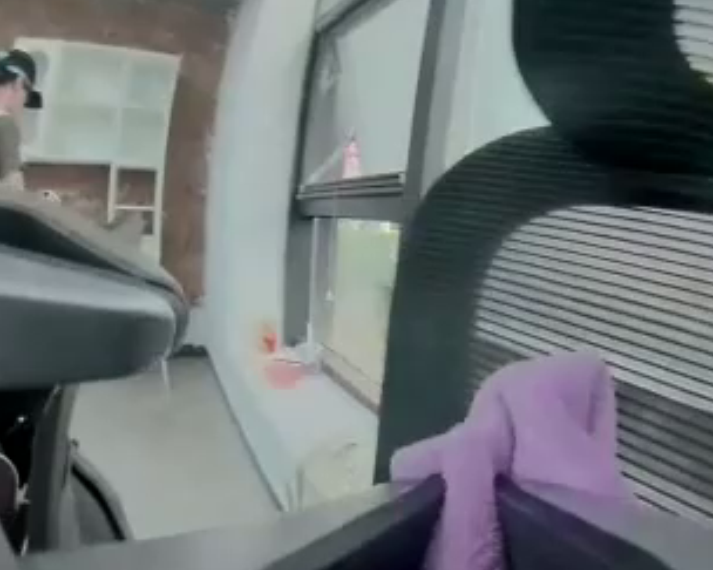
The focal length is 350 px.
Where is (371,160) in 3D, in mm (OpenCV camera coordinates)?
(45, -478, 1352)

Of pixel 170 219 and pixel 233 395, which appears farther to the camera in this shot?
pixel 170 219

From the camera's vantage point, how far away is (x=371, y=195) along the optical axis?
109.1 cm

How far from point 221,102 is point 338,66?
3.307 feet

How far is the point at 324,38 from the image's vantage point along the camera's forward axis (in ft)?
5.11

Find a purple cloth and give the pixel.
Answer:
(514, 467)

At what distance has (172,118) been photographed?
2.35 metres

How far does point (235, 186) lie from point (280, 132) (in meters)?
0.32

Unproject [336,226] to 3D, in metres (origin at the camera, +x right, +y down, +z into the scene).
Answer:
(-0.095, -0.269, 1.670)

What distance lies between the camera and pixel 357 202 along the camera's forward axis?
46.48 inches

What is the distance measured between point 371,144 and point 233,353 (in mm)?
1117

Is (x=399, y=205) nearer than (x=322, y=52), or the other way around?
(x=399, y=205)

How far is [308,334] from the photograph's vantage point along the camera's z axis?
5.842 feet

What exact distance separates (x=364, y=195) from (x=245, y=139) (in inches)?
30.91

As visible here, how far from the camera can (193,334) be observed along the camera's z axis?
2606 mm

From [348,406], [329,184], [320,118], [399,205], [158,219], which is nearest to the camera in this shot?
[399,205]

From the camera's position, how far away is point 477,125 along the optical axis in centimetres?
80.9

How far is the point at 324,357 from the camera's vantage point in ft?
4.93
